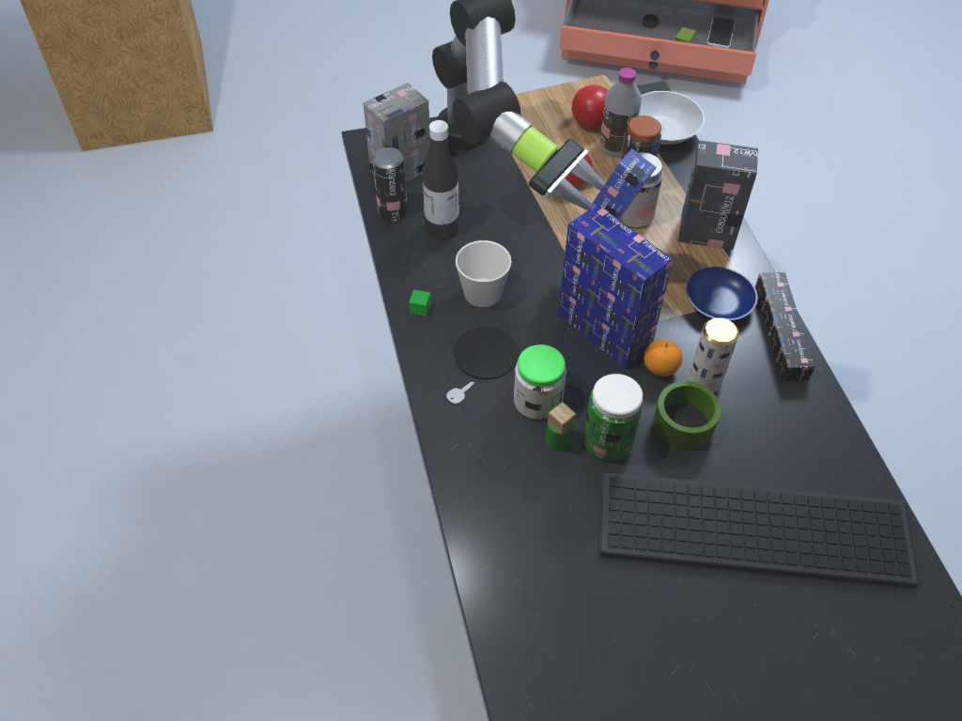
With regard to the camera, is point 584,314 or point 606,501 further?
point 584,314

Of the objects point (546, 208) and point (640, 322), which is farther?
point (546, 208)

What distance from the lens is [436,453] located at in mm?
1471

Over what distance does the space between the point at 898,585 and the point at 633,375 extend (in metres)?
0.486

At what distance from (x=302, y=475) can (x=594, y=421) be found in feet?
3.249

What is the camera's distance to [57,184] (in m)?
2.758

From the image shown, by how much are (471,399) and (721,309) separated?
45.4 centimetres

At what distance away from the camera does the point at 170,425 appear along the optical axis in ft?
7.477

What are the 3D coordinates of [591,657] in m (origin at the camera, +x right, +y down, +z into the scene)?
(0.145, 0.390, 1.286)

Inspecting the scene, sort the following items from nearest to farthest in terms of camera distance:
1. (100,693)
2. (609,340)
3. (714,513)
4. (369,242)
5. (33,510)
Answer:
(714,513), (609,340), (369,242), (100,693), (33,510)

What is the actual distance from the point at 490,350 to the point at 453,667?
726mm

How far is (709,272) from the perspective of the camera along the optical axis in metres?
1.671

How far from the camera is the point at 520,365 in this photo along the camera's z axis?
1.445m

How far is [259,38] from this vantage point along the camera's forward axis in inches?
124.79

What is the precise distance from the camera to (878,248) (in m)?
2.637

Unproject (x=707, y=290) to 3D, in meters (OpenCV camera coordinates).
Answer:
(0.385, -0.119, 1.663)

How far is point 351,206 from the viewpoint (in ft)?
8.911
